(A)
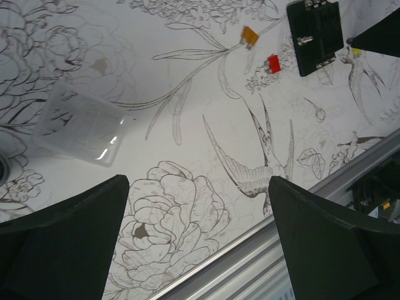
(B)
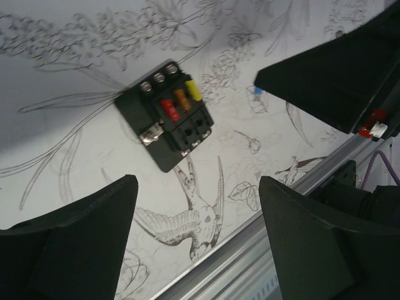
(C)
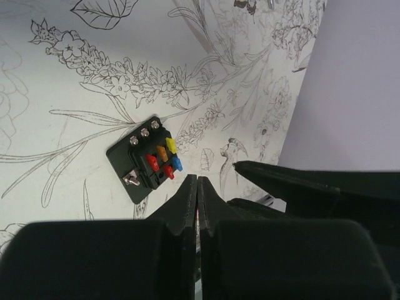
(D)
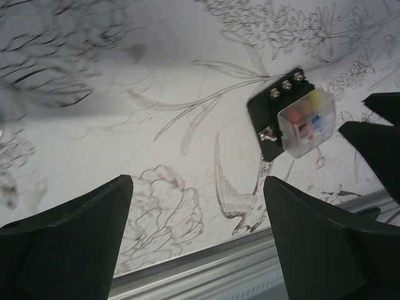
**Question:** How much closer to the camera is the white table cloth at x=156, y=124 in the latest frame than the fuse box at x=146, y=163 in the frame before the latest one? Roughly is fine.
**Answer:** 6 centimetres.

